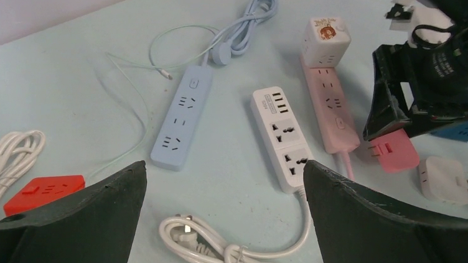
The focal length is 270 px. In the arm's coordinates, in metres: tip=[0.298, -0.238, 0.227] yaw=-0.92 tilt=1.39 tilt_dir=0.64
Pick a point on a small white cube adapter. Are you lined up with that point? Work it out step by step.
Small white cube adapter: at (327, 40)
Going straight down, the gripper lands at: (219, 232)
Gap right in the picture ≈ 0.155 m
Gap up in the picture ≈ 0.256 m
Picture right, in the arm's axes = (cos(yaw), sin(yaw)) = (cos(-0.92), sin(-0.92)) = (0.606, -0.796)
Picture up, in the arm's axes = (-sin(yaw), cos(yaw)) = (0.796, 0.606)
Move = gap right × picture right + gap up × picture up = 0.155 × (0.606, -0.796) + 0.256 × (0.796, 0.606) = (0.298, 0.032) m
New position = tip + move = (0.298, -0.238) + (0.298, 0.032) = (0.596, -0.206) m
Length of the move = √(0.298² + 0.032²) = 0.300 m
Lined up (within 0.02 m)? 0.300 ≥ 0.02, so no
